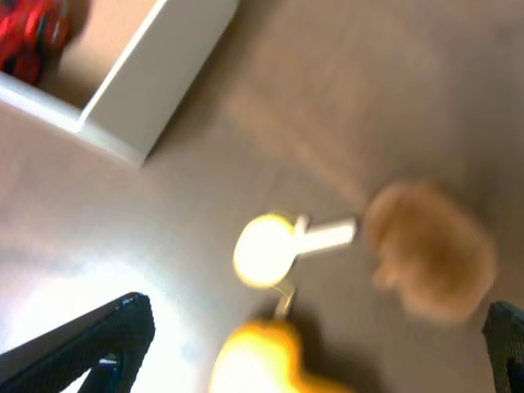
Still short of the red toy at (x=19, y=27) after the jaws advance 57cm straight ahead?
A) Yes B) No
B
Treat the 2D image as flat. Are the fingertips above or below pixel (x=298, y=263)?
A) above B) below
B
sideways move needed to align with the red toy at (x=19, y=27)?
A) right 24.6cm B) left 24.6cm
B
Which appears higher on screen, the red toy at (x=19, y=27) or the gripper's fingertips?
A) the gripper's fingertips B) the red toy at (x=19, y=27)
B
